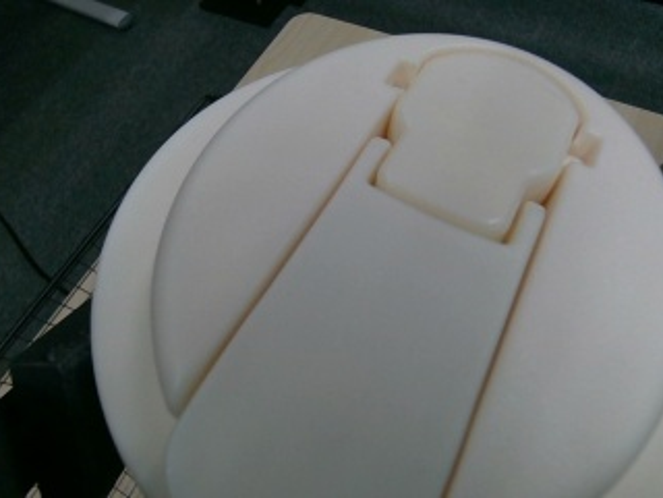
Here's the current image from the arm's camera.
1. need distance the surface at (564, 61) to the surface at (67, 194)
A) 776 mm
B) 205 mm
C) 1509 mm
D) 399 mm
C
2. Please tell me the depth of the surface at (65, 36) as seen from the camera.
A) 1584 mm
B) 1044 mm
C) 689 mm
A
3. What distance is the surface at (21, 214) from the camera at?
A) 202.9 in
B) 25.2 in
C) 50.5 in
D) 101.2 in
C
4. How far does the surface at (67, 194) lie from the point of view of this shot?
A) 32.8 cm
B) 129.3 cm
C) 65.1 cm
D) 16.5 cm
B
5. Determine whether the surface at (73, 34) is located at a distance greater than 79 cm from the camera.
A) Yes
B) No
A
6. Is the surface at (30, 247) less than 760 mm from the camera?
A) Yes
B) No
B
